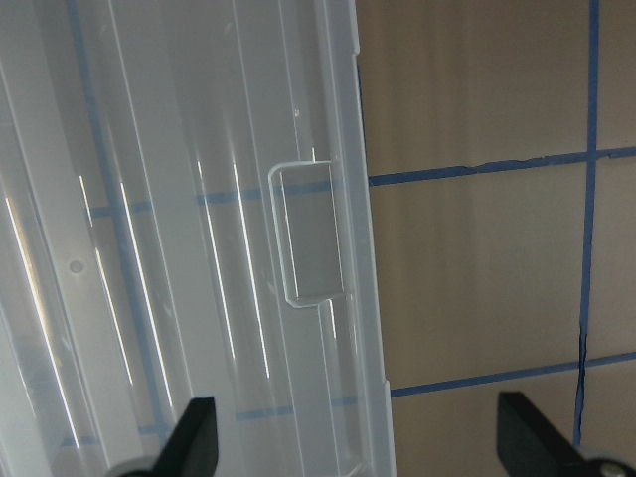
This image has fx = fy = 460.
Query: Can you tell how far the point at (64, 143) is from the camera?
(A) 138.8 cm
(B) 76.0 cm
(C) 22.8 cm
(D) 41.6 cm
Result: D
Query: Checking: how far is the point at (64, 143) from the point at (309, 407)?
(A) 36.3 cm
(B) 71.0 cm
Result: A
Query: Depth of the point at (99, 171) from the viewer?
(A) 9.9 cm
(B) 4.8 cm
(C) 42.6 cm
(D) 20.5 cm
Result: C
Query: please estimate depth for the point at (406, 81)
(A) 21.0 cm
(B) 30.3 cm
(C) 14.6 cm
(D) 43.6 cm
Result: D
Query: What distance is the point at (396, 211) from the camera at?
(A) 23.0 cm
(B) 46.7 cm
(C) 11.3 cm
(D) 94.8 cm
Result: B
